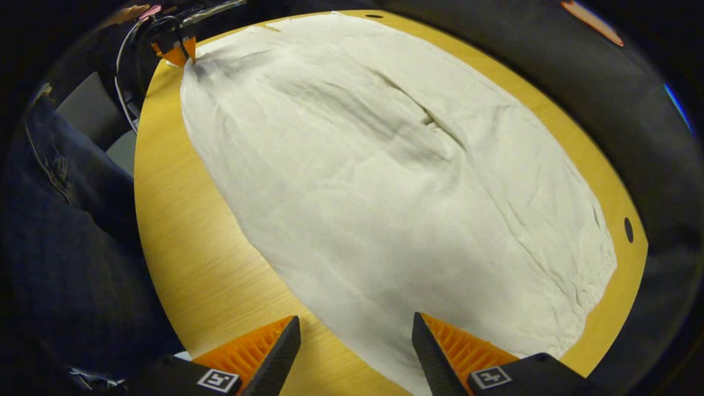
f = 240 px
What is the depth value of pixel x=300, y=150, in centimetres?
22.7 centimetres
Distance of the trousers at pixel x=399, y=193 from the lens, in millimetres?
208 millimetres
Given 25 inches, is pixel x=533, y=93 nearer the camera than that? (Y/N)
Y
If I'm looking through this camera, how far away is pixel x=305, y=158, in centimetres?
22.3 centimetres
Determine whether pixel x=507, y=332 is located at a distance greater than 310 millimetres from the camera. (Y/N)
N
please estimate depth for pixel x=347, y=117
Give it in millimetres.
249 millimetres
